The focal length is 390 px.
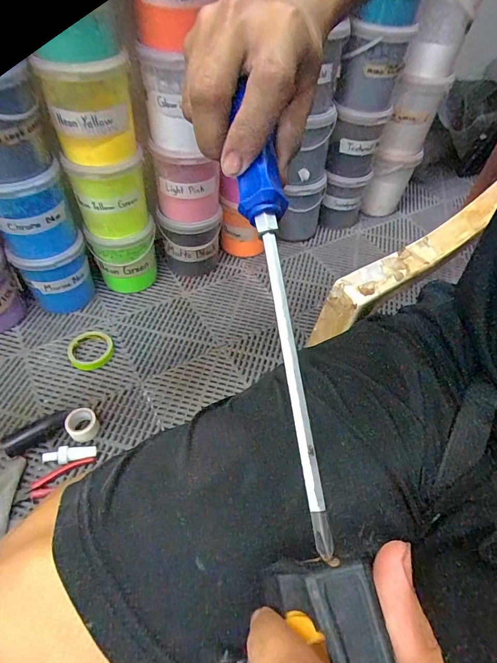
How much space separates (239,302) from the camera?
3.279 feet

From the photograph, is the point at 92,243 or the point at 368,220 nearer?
the point at 92,243

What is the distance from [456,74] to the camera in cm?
100.7

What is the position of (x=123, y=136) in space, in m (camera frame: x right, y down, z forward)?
(-0.237, -0.372, 0.744)

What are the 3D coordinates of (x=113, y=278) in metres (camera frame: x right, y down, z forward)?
(-0.335, -0.130, 0.968)

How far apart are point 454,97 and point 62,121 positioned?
1170 mm

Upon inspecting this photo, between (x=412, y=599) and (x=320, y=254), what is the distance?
1054 millimetres

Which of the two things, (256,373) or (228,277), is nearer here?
(256,373)

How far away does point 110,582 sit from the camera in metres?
0.17

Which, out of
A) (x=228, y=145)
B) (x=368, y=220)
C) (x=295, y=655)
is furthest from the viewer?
(x=368, y=220)

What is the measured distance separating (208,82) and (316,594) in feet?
0.74

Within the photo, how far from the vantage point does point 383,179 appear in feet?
3.75

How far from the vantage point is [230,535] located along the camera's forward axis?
19.4 centimetres

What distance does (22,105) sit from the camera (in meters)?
0.64

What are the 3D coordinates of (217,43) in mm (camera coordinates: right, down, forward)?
(-16, -147, 199)

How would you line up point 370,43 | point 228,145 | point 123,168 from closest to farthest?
point 228,145 → point 123,168 → point 370,43

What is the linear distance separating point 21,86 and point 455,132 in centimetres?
129.5

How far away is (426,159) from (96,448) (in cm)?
135.2

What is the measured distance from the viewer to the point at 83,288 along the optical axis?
0.93m

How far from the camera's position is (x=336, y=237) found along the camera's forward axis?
1.20 m

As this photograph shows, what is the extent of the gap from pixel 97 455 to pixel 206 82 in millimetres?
698

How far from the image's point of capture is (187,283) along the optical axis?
1.03 m

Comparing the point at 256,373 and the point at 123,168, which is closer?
the point at 123,168
